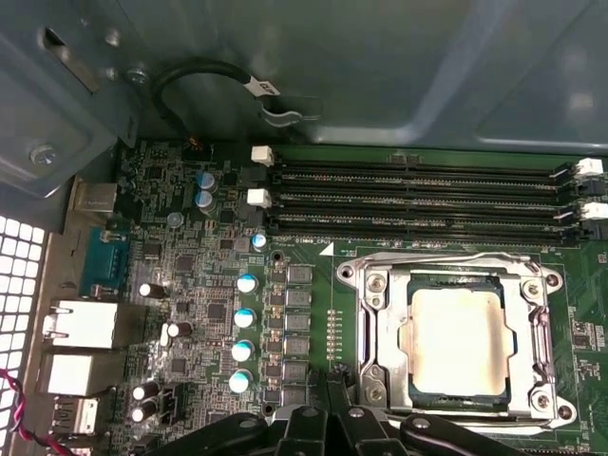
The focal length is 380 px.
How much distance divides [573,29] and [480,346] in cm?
11.9

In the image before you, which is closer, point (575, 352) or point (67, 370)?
point (67, 370)

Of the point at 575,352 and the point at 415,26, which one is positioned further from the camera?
the point at 575,352

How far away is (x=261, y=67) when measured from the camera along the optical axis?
137mm

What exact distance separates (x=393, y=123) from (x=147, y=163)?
0.12 metres

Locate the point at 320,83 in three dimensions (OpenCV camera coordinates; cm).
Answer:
(0.7, -5.8, 14.6)

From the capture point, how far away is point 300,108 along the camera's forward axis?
165 mm

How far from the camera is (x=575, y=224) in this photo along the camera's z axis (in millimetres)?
169

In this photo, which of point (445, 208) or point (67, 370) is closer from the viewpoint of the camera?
point (67, 370)

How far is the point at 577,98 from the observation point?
0.14m

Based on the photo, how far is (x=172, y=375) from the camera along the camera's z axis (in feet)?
0.54

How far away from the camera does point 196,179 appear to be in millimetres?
184

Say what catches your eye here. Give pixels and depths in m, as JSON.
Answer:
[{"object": "cpu", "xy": [458, 340], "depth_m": 0.159}]

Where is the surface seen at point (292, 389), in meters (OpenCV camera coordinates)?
(-0.004, 0.066, 0.158)

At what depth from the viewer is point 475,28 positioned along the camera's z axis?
0.11m

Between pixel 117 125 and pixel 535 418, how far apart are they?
20.3 centimetres

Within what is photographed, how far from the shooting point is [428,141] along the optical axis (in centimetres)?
18.4

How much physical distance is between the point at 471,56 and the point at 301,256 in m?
0.10
